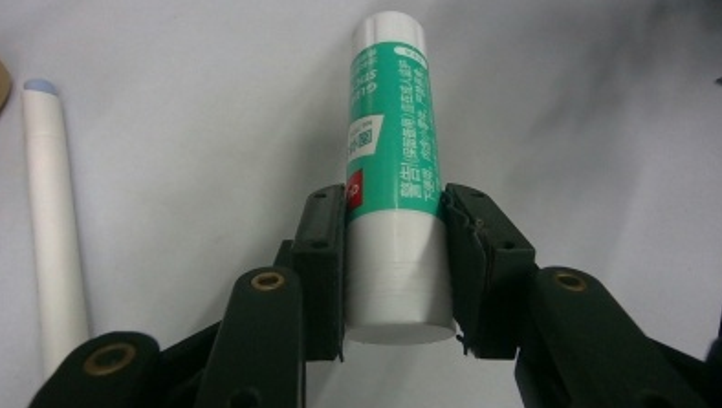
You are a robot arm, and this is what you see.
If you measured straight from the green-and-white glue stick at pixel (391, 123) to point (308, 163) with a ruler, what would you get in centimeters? 8.3 cm.
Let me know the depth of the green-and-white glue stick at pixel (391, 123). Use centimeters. 8.9 cm.
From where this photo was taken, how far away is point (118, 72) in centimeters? 17.5 cm.
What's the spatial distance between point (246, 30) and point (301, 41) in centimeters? 2.7 cm.
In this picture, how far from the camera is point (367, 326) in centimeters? 7.4 cm.
